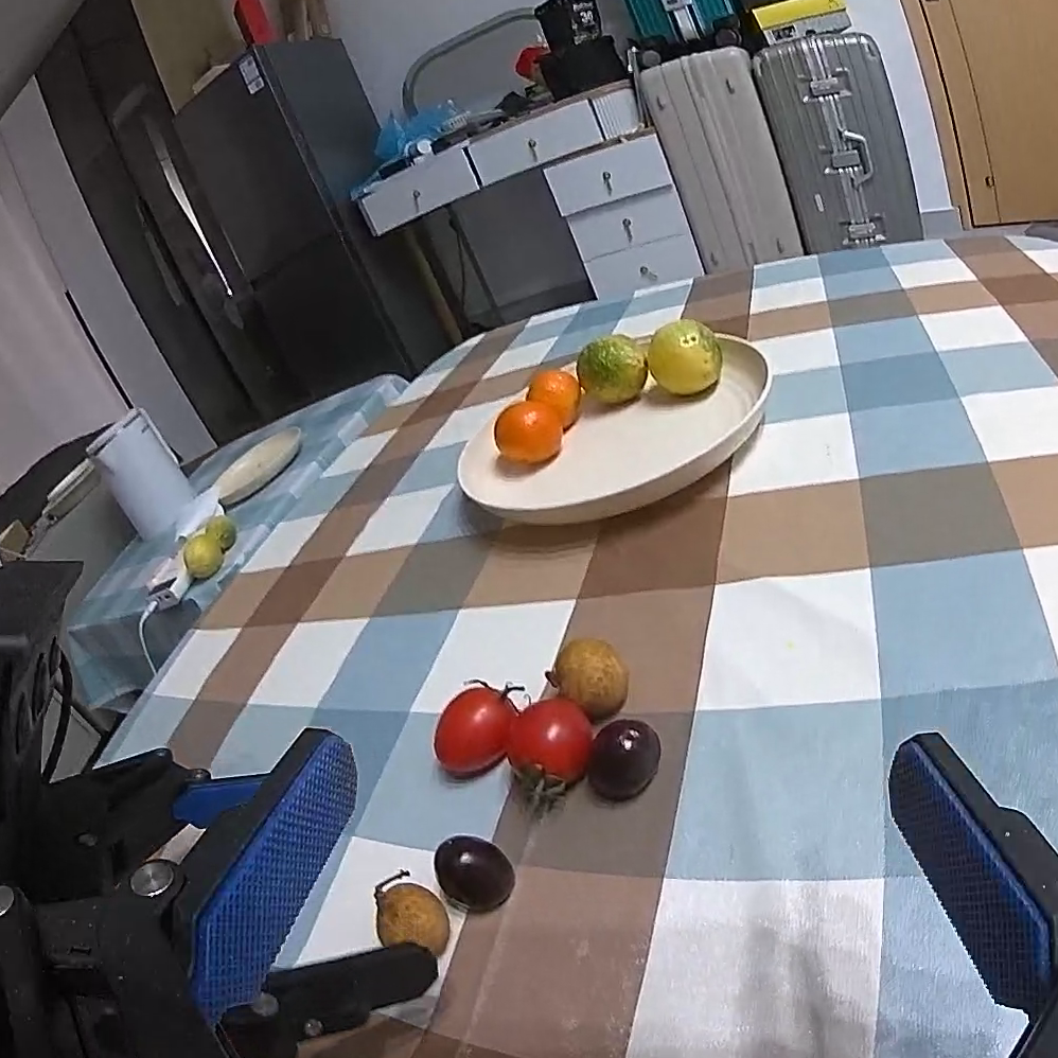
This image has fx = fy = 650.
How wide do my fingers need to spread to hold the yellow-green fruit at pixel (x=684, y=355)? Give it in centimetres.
4.5 cm
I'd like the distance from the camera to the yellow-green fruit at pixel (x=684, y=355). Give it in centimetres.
37.5 cm
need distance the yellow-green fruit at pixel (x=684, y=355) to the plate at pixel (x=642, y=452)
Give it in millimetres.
66 mm
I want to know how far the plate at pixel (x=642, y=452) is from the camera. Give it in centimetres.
36.6 cm
